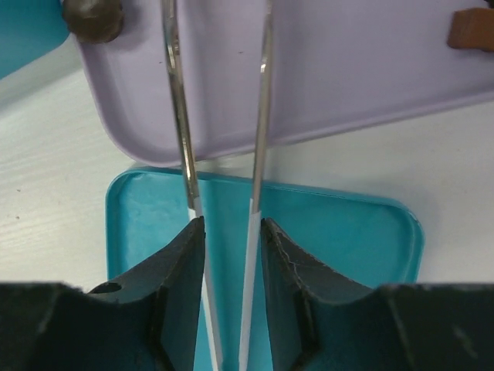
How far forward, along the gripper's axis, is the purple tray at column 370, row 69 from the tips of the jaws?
7.0 centimetres
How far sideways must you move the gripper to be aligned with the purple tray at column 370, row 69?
right by 7.0 centimetres
